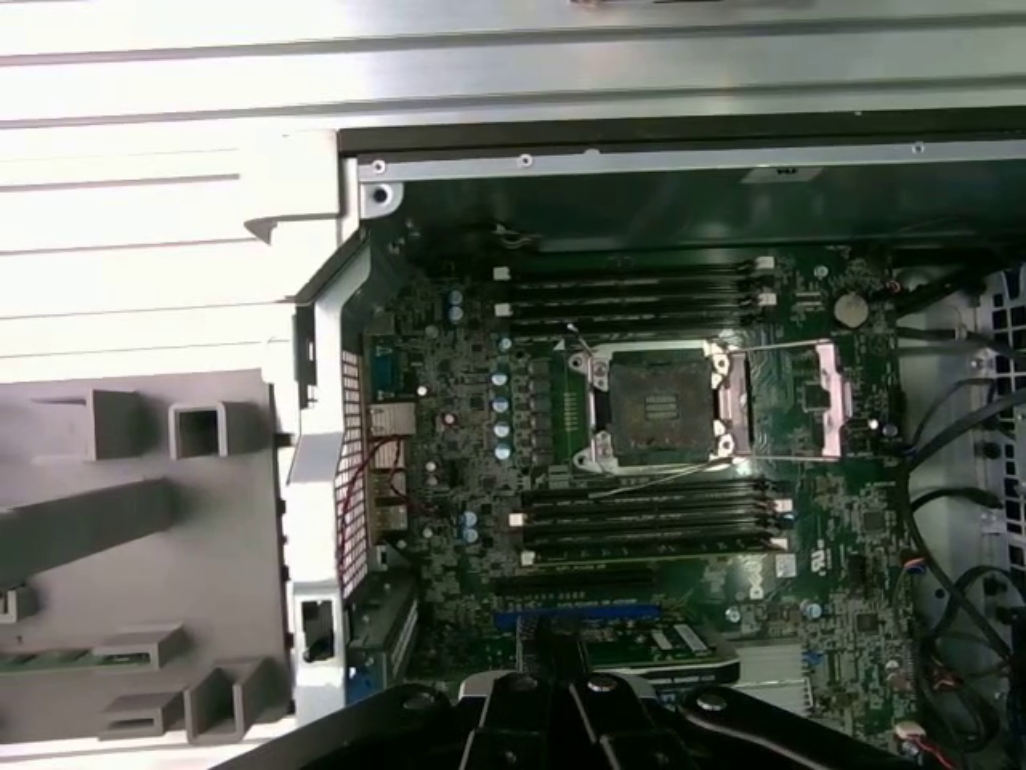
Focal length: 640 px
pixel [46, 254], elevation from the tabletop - 0 cm
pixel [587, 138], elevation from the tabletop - 17 cm
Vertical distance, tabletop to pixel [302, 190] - 17 cm
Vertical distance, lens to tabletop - 38 cm
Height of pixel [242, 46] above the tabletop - 0 cm
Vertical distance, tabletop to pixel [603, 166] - 17 cm
